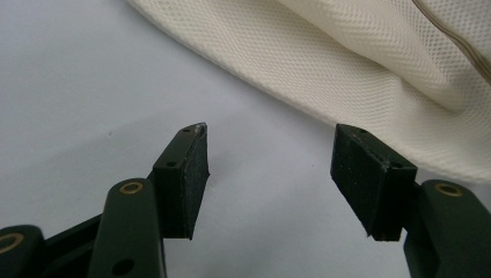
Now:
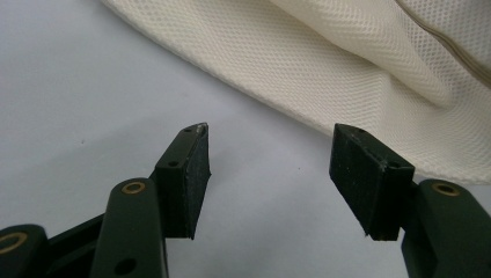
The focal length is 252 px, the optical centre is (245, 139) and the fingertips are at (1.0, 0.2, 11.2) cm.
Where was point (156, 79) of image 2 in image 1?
[177, 77]
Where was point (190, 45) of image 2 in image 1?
[211, 44]
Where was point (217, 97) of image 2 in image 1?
[233, 95]
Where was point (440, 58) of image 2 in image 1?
[455, 62]
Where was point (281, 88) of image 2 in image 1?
[297, 87]
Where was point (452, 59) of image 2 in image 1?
[467, 63]
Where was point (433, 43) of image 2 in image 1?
[449, 46]
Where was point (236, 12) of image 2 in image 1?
[253, 14]
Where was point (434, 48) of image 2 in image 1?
[450, 51]
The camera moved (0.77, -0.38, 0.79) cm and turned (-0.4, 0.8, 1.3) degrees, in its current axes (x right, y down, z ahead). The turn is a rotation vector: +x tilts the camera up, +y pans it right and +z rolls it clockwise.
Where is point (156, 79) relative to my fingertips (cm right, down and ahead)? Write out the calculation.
Same point in image 1: (177, 77)
Lens distortion: small
Without the rotation = (177, 77) rotated by (0.4, -0.8, -1.3) degrees = (172, 76)
Parallax in x = 172 − 156 = 16 px
Pixels from centre = 172 − 245 = -73 px
Depth = (focal length × move right − pixels from centre × move ahead) ÷ parallax = (252 × 0.77 − (-73) × 0.79) ÷ 16 = (194.04 − (-57.67)) ÷ 16 = 251.71 ÷ 16 = 15.7 cm
Right of the camera = (x − centre x) × depth ÷ focal length = (156 − 245) × 15.7 ÷ 252 = -5.5 cm
Down from the camera = (y − centre y) × depth ÷ focal length = (79 − 139) × 15.7 ÷ 252 = -3.7 cm
Offset = (right, down, depth) − fingertips = (-5.5, -3.7, 15.7) − (1.0, 0.2, 11.2) = (-6.5, -3.9, 4.5) cm
Would the fingertips close on that exact spot? no
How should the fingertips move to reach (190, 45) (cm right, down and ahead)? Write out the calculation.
Same point in image 1: (211, 44)
Lens distortion: small
Without the rotation = (211, 44) rotated by (0.4, -0.8, -1.3) degrees = (205, 43)
Parallax in x = 205 − 190 = 15 px
Pixels from centre = 205 − 245 = -40 px
Depth = (focal length × move right − pixels from centre × move ahead) ÷ parallax = (252 × 0.77 − (-40) × 0.79) ÷ 15 = (194.04 − (-31.6)) ÷ 15 = 225.64 ÷ 15 = 15.0 cm
Right of the camera = (x − centre x) × depth ÷ focal length = (190 − 245) × 15.0 ÷ 252 = -3.3 cm
Down from the camera = (y − centre y) × depth ÷ focal length = (45 − 139) × 15.0 ÷ 252 = -5.6 cm
Offset = (right, down, depth) − fingertips = (-3.3, -5.6, 15.0) − (1.0, 0.2, 11.2) = (-4.3, -5.8, 3.8) cm
Would the fingertips close on that exact spot? no
